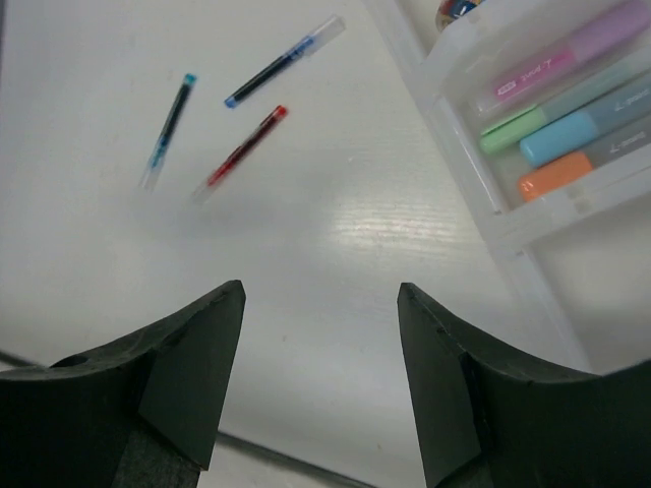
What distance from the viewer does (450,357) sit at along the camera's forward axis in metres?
0.083

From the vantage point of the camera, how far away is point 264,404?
0.384 metres

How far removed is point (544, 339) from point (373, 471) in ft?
0.604

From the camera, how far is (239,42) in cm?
41.6

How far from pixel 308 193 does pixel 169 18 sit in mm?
288

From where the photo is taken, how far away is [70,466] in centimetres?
5.9

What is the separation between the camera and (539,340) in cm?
28.7

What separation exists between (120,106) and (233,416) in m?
0.392

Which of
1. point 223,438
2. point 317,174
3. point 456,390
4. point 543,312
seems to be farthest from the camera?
point 223,438

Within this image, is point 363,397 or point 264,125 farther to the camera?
point 264,125

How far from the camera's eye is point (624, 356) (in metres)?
0.265

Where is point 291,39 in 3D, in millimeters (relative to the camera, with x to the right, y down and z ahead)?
(-42, -198, 388)

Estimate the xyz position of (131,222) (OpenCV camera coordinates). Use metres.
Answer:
(-0.242, -0.023, 0.473)

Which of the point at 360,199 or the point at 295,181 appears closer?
the point at 360,199

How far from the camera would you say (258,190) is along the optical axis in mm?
397

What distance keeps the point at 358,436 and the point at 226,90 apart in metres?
0.363

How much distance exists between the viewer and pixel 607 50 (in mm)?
263

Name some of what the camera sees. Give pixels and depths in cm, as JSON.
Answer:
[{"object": "dark-blue pen", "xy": [275, 66], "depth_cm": 39.2}, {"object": "teal-tipped pen", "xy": [169, 120], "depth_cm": 45.0}, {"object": "red pen", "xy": [242, 150], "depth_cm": 40.4}, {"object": "white translucent tray", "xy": [509, 219], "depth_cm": 24.8}]
